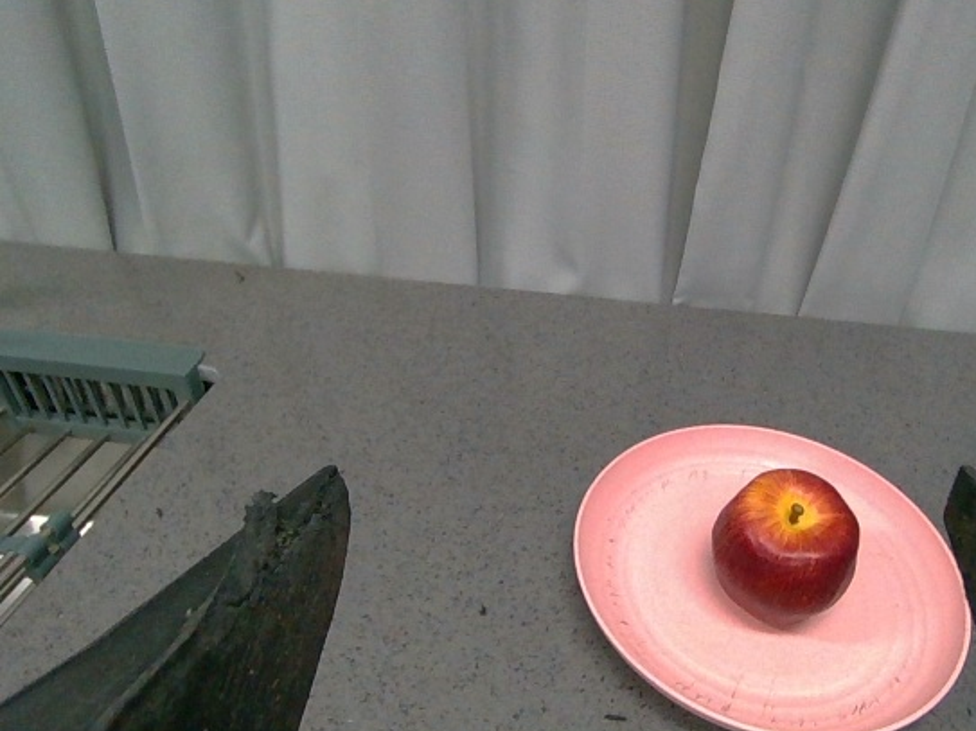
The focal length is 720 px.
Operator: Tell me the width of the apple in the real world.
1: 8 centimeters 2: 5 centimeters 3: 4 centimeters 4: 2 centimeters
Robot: 1: 8 centimeters
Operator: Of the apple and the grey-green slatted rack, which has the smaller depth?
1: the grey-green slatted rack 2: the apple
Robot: 2: the apple
